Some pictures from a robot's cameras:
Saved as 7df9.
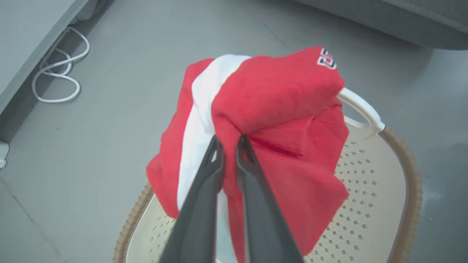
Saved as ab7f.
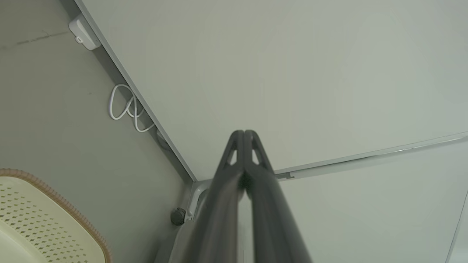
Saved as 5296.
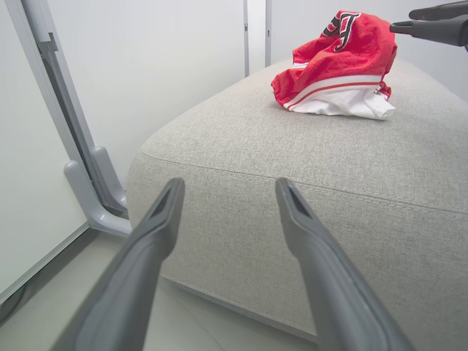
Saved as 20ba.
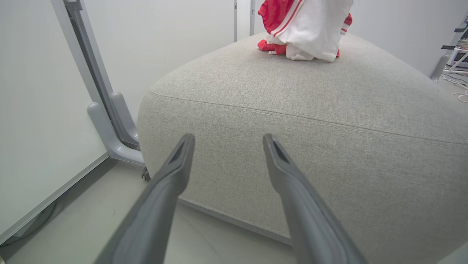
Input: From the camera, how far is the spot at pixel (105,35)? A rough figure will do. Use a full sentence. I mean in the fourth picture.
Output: The distance from the camera to the spot at pixel (105,35) is 49 cm.
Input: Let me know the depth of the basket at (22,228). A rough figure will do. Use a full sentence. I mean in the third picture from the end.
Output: Relative to the camera, the basket at (22,228) sits at a depth of 41 cm.
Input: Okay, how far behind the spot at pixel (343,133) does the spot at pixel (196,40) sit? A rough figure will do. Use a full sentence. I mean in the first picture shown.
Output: Behind the spot at pixel (343,133), at a greater camera distance, sits the spot at pixel (196,40), by 30 cm.
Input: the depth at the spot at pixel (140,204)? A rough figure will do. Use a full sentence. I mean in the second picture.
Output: In camera coordinates, the spot at pixel (140,204) has a depth of 75 cm.
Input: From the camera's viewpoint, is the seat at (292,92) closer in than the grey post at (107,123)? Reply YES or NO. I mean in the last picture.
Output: YES
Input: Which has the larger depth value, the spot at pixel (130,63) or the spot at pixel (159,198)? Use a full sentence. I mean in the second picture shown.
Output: Comparing how far the spot at pixel (130,63) and the spot at pixel (159,198) are from the camera, the farther is the spot at pixel (159,198).
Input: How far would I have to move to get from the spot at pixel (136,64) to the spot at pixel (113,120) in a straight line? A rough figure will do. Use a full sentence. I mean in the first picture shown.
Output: Measured in 3D, the distance from the spot at pixel (136,64) to the spot at pixel (113,120) is 14 cm.
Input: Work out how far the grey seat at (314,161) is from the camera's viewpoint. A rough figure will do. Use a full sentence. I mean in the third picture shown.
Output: In camera coordinates, the grey seat at (314,161) has a depth of 26 cm.
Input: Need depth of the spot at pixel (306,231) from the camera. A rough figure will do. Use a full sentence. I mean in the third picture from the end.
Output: From where the picture was taken, the spot at pixel (306,231) is about 112 cm away.
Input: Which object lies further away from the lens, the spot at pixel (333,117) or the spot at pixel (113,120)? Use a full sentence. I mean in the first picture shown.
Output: Out of the spot at pixel (333,117) and the spot at pixel (113,120), the one further from the camera is the spot at pixel (113,120).
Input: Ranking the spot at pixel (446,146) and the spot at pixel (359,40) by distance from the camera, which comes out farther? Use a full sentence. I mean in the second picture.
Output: Between the spot at pixel (446,146) and the spot at pixel (359,40), the one lying at greater depth is the spot at pixel (446,146).
